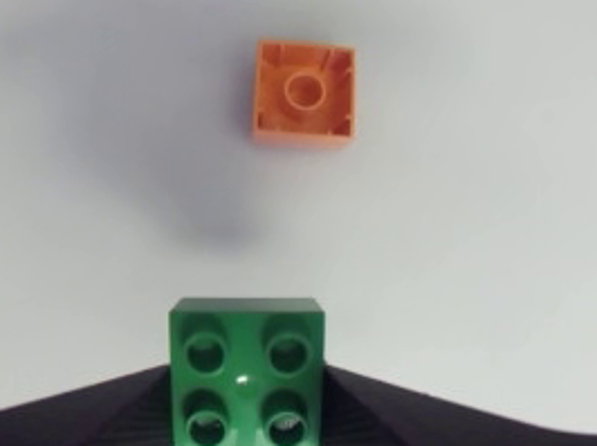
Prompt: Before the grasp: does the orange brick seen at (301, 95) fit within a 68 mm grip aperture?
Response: yes

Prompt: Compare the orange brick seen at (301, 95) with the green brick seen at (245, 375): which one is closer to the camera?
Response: green brick

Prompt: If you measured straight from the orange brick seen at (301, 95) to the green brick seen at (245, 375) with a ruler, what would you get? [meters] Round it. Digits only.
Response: 0.10

